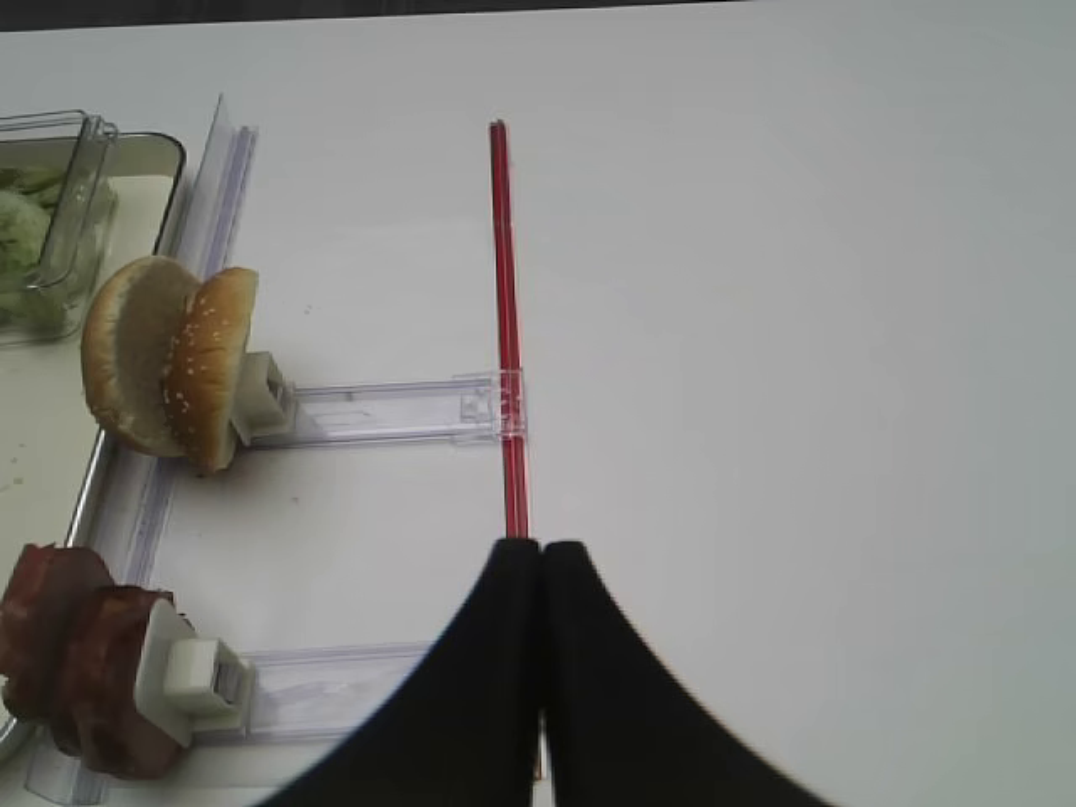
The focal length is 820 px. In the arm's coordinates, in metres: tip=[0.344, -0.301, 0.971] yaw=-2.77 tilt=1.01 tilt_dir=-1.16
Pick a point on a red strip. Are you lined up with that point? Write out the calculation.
Red strip: at (505, 320)
Spot straight below the gripper: (568, 786)
Error right in the image ≈ -0.026 m
Error up in the image ≈ 0.201 m
Image right, in the arm's axes = (cos(yaw), sin(yaw)) = (cos(-2.77), sin(-2.77)) = (-0.932, -0.363)
Image up, in the arm's axes = (-sin(yaw), cos(yaw)) = (0.363, -0.932)
Move = error right · image right + error up · image up = -0.026 · (-0.932, -0.363) + 0.201 · (0.363, -0.932) = (0.097, -0.178) m
Goal = tip + move = (0.344, -0.301) + (0.097, -0.178) = (0.441, -0.479) m
Length of the move = √(0.097² + (-0.178)²) = 0.203 m
Lined up (within 0.02 m)? 0.203 ≥ 0.02, so no
